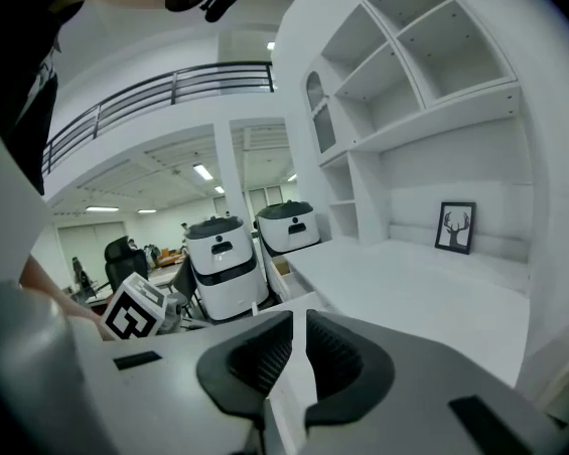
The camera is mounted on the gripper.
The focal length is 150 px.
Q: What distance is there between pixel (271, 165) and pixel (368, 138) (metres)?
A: I get 3.741 m.
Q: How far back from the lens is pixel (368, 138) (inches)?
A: It's 21.5 in away.
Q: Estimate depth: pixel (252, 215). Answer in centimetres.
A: Somewhere near 411.2 cm.
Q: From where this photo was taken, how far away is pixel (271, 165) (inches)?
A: 157.0 in or so.
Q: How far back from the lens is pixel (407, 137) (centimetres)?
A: Somewhere near 49.9 cm.
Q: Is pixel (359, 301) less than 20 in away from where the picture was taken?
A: Yes.
